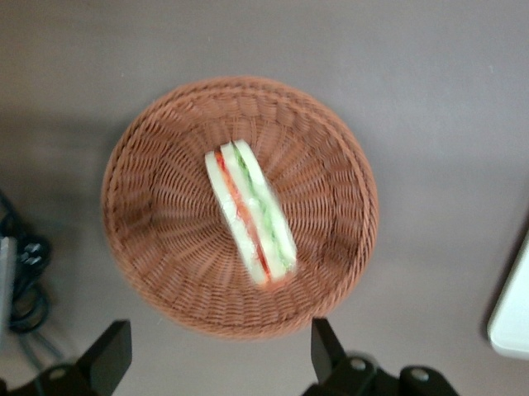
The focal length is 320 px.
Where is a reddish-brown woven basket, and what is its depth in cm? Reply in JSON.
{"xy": [157, 247], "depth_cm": 38.6}
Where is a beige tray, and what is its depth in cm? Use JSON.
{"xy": [512, 321], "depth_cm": 42.0}
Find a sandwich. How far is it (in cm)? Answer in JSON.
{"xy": [250, 210], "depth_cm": 28.8}
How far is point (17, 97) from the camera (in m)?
0.35
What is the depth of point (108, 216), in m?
0.34
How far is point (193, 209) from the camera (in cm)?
37.2
